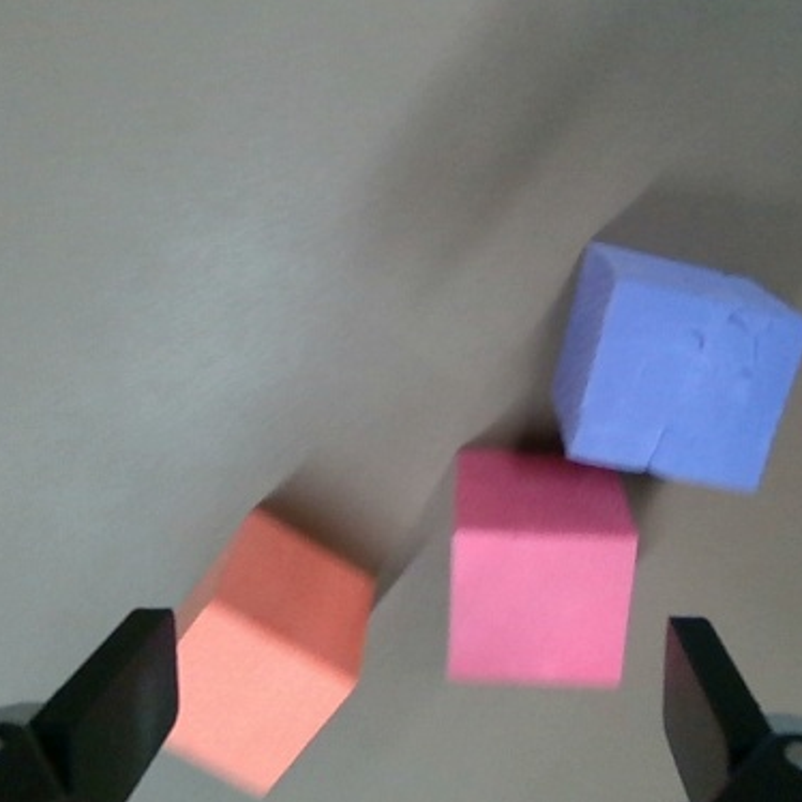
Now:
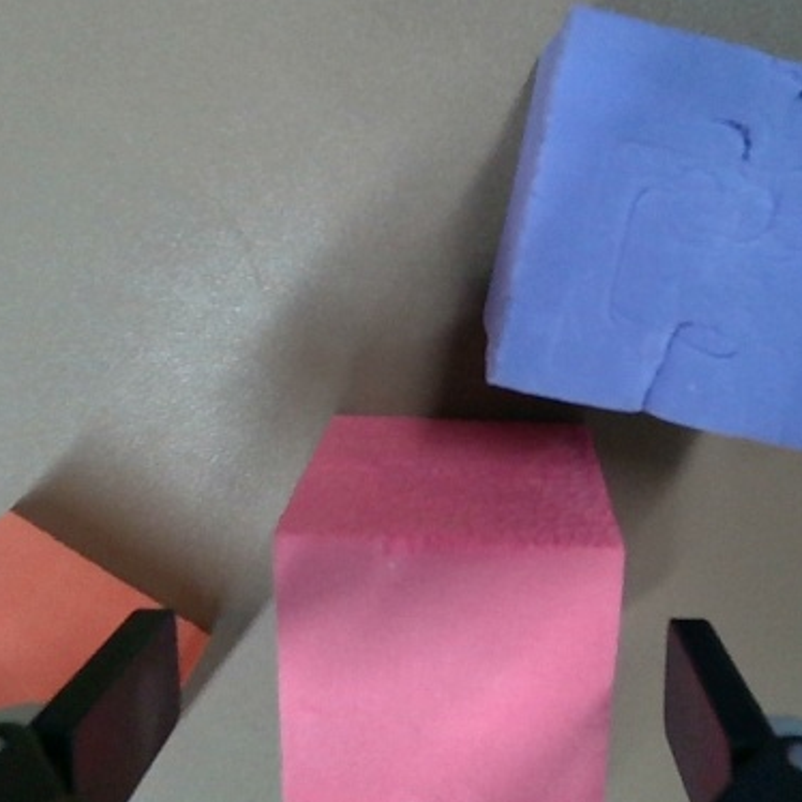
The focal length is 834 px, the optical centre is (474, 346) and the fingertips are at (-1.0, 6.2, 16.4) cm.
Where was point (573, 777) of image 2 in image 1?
[606, 660]
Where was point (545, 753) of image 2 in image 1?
[591, 647]
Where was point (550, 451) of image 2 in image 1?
[590, 476]
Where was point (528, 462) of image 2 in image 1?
[580, 484]
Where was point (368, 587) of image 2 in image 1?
[500, 560]
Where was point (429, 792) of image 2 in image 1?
[528, 667]
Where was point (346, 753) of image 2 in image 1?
[485, 646]
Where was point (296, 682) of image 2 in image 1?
[461, 608]
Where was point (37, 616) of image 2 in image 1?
[289, 571]
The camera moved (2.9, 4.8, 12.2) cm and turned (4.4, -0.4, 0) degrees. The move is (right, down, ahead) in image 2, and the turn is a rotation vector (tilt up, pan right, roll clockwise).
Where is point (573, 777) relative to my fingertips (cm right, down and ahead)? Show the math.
In image 1: (606, 660)
Lens distortion: small
Without the rotation = (606, 660) rotated by (-4.4, 0.4, 0) degrees = (616, 736)
Disparity in x = 616 - 573 = 43 px
Pixels from centre = 616 - 474 = 142 px
Depth = (focal length × move right - pixels from centre × move ahead) / disparity = (834 × 2.9 - 142 × 12.2) / 43 = (2418.6 - 1732.4) / 43 = 686.2 / 43 = 16.0 cm
Right of the camera = (x - centre x) × depth / focal length = (573 - 474) × 16.0 / 834 = 1.9 cm
Down from the camera = (y - centre y) × depth / focal length = (777 - 346) × 16.0 / 834 = 8.3 cm
From the fingertips = (right, down, depth) - fingertips = (1.9, 8.3, 16.0) - (-1.0, 6.2, 16.4) = (2.9, 2.1, -0.4) cm
Would closing now pinch that exact spot? no
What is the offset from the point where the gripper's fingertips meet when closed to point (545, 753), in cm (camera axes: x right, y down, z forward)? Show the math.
In image 1: (591, 647)
Lens distortion: small
Without the rotation = (591, 647) rotated by (-4.4, 0.4, 0) degrees = (601, 722)
Disparity in x = 601 - 545 = 56 px
Pixels from centre = 601 - 474 = 127 px
Depth = (focal length × move right - pixels from centre × move ahead) / disparity = (834 × 2.9 - 127 × 12.2) / 56 = (2418.6 - 1549.4) / 56 = 869.2 / 56 = 15.5 cm
Right of the camera = (x - centre x) × depth / focal length = (545 - 474) × 15.5 / 834 = 1.3 cm
Down from the camera = (y - centre y) × depth / focal length = (753 - 346) × 15.5 / 834 = 7.6 cm
From the fingertips = (right, down, depth) - fingertips = (1.3, 7.6, 15.5) - (-1.0, 6.2, 16.4) = (2.3, 1.4, -0.9) cm
Would closing now pinch that exact spot? maybe
